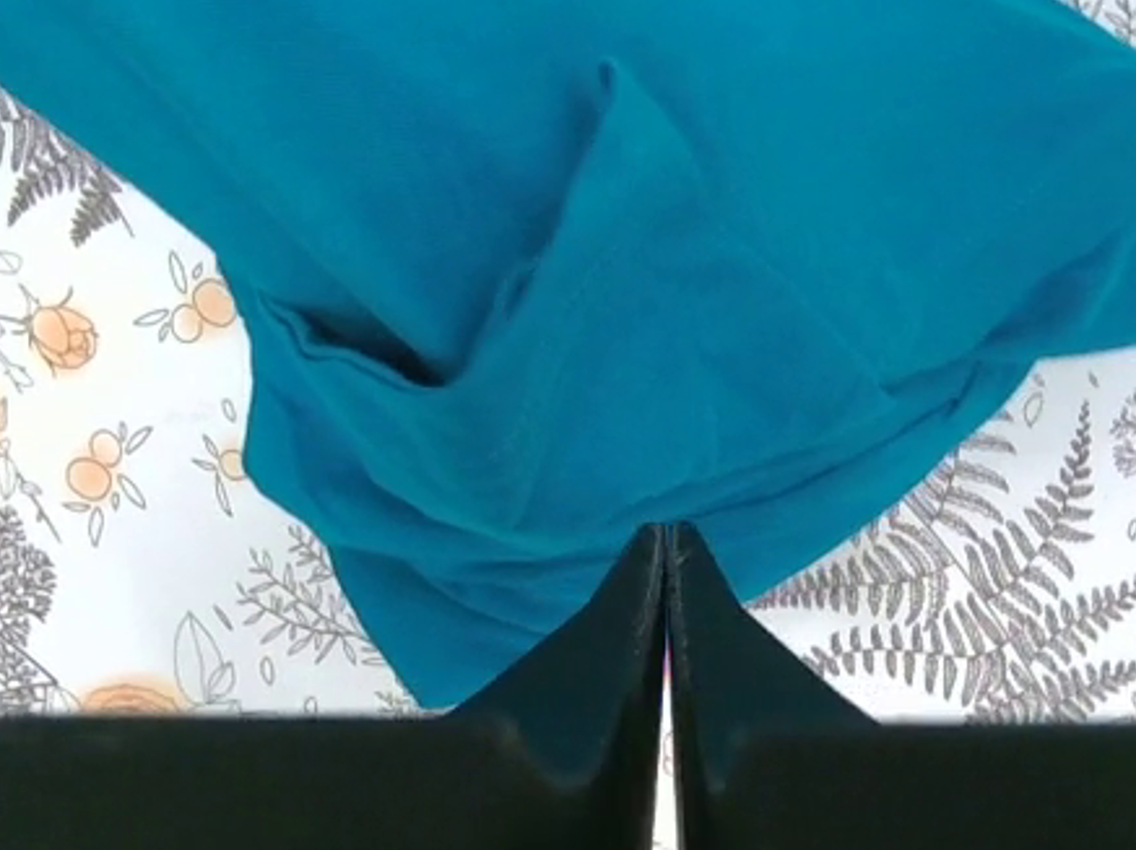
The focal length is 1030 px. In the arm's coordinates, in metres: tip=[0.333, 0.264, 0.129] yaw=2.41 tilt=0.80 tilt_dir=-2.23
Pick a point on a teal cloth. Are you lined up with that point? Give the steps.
Teal cloth: at (773, 159)
Spot straight below the gripper: (687, 489)
Error right in the picture ~ 0.017 m
Error up in the picture ~ 0.062 m
Picture right, in the arm's axes = (cos(yaw), sin(yaw)) = (cos(2.41), sin(2.41)) = (-0.744, 0.668)
Picture up, in the arm's axes = (-sin(yaw), cos(yaw)) = (-0.668, -0.744)
Move = error right * picture right + error up * picture up = 0.017 * (-0.744, 0.668) + 0.062 * (-0.668, -0.744) = (-0.054, -0.035) m
Goal = tip + move = (0.333, 0.264) + (-0.054, -0.035) = (0.279, 0.229) m
Distance to move = sqrt((-0.054)**2 + (-0.035)**2) = 0.064 m
Lined up (within 0.02 m)? 0.064 >= 0.02, so no
